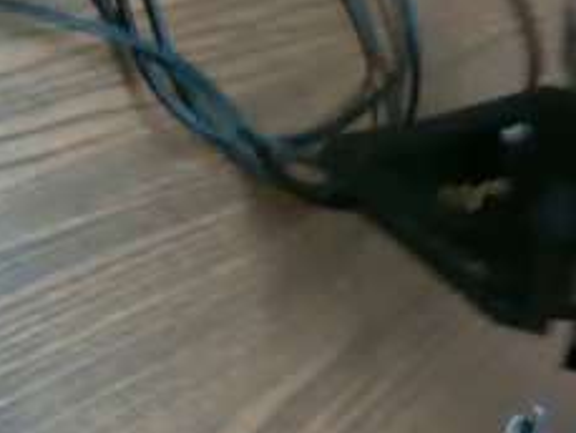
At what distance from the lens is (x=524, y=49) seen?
0.467 metres

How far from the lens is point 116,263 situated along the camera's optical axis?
296mm

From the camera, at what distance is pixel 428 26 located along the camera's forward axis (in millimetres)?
422

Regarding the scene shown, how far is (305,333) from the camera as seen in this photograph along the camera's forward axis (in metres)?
0.346

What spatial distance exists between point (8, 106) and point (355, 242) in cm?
16.4

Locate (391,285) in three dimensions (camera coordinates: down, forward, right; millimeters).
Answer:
(30, 380, 43)

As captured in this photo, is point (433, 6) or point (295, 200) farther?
point (433, 6)

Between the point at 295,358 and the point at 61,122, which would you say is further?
the point at 295,358

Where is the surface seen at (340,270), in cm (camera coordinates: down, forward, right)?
(2.3, 36.3, 2.0)

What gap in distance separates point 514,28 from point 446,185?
19.3cm

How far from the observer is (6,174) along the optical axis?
274 millimetres

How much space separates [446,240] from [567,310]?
0.039 metres

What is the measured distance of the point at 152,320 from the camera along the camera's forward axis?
0.991 feet

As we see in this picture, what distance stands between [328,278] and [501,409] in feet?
0.376

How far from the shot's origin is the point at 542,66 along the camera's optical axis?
0.474 m

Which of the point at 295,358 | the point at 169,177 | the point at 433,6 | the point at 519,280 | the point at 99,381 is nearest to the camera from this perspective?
the point at 519,280

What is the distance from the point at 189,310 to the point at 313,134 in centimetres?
10.0

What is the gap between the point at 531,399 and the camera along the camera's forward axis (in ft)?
1.394

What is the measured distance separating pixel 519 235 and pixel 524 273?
1.3 cm

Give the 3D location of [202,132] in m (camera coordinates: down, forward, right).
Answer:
(-0.034, 0.327, -0.035)

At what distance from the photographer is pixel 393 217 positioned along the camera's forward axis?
0.932ft

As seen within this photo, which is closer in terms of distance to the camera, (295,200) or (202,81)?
(202,81)

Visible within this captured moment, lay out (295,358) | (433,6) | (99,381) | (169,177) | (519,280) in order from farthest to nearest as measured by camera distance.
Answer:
(433,6), (295,358), (169,177), (99,381), (519,280)
